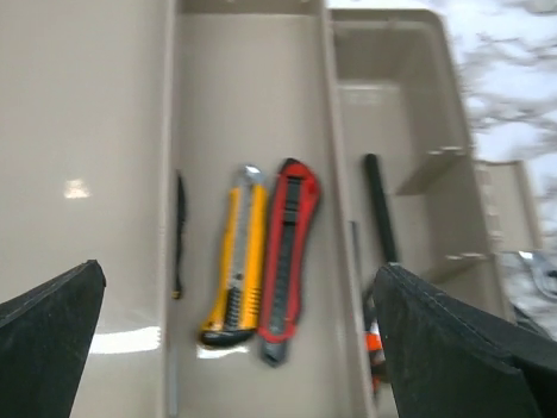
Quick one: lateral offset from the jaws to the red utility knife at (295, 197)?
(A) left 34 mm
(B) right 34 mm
(B) right 34 mm
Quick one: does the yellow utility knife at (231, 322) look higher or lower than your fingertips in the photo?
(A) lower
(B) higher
(A) lower
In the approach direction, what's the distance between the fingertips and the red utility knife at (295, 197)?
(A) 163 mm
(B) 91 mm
(A) 163 mm
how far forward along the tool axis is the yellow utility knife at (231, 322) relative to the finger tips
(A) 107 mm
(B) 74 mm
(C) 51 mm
(B) 74 mm
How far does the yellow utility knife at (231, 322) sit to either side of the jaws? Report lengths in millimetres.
left 14 mm
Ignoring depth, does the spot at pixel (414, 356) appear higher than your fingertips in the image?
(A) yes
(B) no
(B) no
